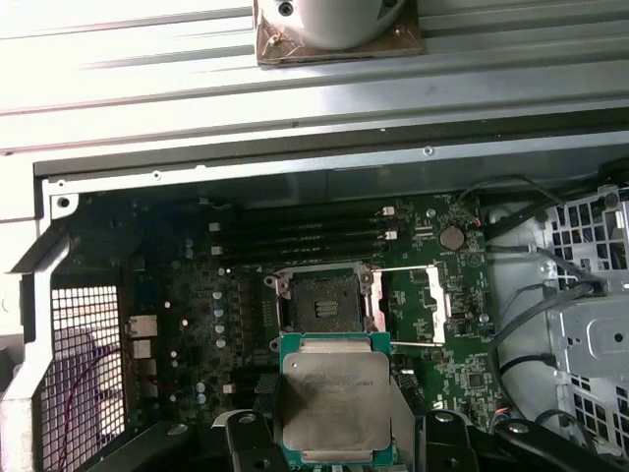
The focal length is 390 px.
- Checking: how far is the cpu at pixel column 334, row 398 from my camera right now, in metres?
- Approximately 0.158 m
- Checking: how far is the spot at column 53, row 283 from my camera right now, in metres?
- Approximately 0.233 m
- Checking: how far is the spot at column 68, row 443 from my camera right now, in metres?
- Approximately 0.234 m
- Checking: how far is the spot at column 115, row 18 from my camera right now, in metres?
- Approximately 0.392 m
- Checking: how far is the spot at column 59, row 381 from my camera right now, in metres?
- Approximately 0.232 m
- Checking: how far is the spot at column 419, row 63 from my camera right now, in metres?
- Approximately 0.374 m
